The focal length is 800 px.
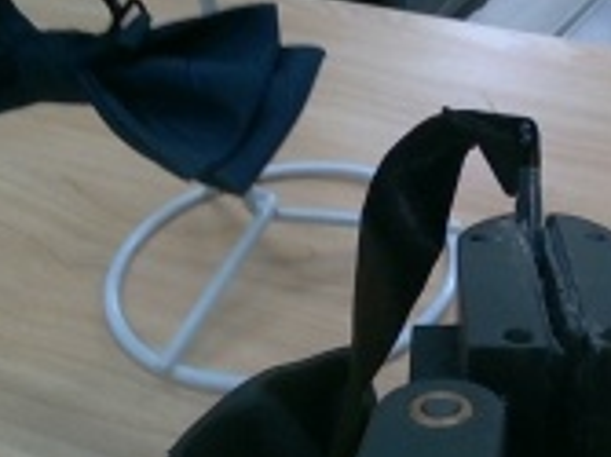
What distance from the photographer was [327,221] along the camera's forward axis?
0.314 meters

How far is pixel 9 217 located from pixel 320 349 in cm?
16.7

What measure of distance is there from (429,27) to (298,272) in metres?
0.246

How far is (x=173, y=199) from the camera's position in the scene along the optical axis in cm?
37.1

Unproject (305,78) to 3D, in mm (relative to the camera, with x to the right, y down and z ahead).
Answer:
(1, -39, 211)

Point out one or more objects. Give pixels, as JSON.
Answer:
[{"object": "strap", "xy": [418, 217]}, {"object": "hanging bow tie", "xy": [89, 63]}]

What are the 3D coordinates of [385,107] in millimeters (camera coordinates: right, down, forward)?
(43, -63, 418)

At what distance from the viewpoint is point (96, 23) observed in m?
0.553

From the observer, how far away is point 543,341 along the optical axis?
0.252 ft

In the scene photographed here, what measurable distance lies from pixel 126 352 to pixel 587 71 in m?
0.292

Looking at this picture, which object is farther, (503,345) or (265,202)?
(265,202)

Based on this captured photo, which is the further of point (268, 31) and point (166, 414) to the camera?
point (166, 414)

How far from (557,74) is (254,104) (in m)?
0.280

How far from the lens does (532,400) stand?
7.7cm

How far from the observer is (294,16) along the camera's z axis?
53.2cm

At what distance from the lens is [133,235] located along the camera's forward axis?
34.2 cm

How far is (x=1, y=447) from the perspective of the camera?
267 mm
